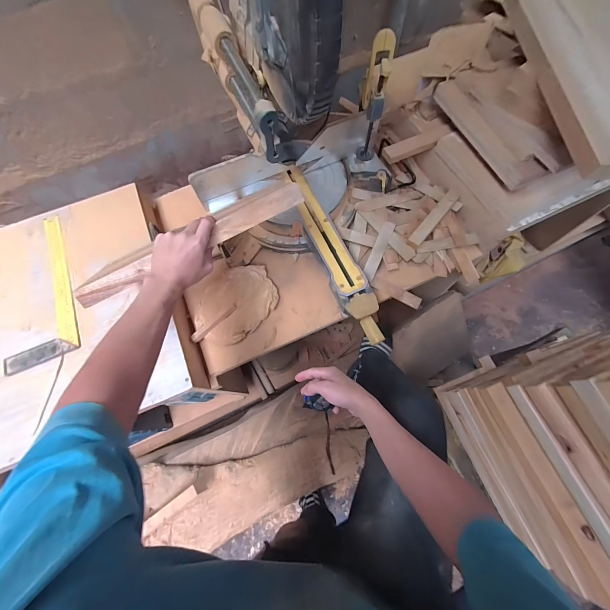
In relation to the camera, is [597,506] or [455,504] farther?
[597,506]

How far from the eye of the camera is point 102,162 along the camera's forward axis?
4.041 ft

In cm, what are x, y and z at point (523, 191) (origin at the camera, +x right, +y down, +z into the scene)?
(54.1, -28.1, 69.7)

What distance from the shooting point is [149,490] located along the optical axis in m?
0.94

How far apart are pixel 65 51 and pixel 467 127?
129.5 cm

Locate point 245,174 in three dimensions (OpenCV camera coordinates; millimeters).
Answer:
(-152, -332, 715)

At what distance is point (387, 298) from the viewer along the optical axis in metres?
0.77

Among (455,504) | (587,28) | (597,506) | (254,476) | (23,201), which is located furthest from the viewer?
(23,201)

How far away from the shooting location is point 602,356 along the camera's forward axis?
532 millimetres

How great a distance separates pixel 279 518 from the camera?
4.275ft

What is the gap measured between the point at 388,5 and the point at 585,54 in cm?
106.4

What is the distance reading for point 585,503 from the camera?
21.02 inches

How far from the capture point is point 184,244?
0.44m

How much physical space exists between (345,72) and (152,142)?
1.01 meters

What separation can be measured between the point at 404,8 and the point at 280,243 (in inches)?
51.11

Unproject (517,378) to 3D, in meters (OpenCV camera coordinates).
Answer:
(0.464, 0.159, 0.613)

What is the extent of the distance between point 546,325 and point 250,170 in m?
1.79

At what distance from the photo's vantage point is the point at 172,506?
0.92 m

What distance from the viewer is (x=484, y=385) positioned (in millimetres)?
688

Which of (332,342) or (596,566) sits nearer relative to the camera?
(596,566)

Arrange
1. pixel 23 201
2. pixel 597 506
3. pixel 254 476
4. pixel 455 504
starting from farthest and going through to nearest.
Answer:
pixel 23 201 > pixel 254 476 > pixel 597 506 > pixel 455 504

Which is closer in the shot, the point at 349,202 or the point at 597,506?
the point at 597,506

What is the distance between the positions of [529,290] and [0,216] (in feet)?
8.71
